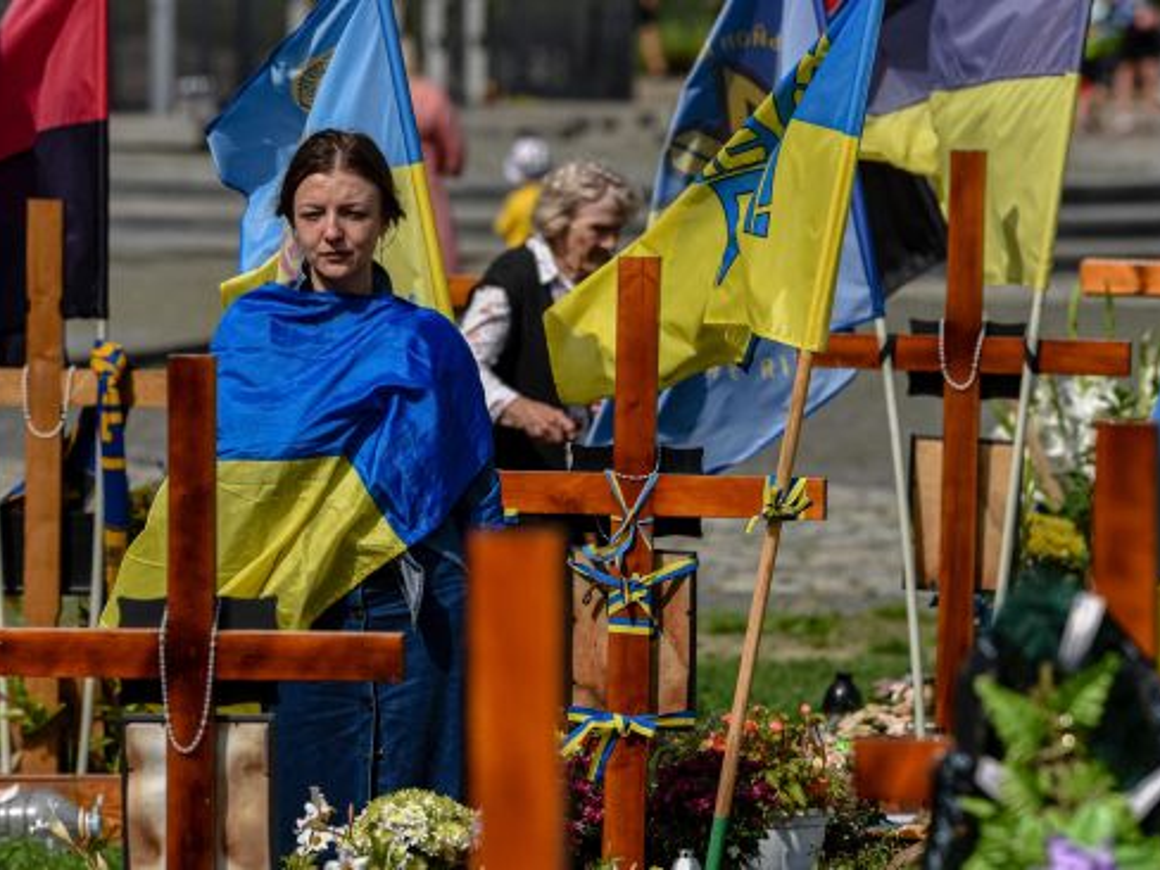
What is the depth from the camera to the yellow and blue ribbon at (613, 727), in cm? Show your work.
Edge pixels: (565, 718), (695, 724)
Physical size across the line of sight: about 24.9 cm
Size in pixels = sqrt((695 - 565)^2 + (724 - 718)^2) = 130 px
Focal length: about 6190 px
Distance from the camera = focal length * physical size / size in pixels = 6190 * 24.9 / 130 = 1185.6 cm
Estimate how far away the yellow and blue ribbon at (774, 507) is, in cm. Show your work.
Edge pixels: (745, 523), (811, 505)
Physical size across the line of sight: about 13.0 cm
Size in pixels = sqrt((811 - 745)^2 + (523 - 505)^2) = 68 px
Distance from the camera = focal length * physical size / size in pixels = 6190 * 13.0 / 68 = 1183.4 cm
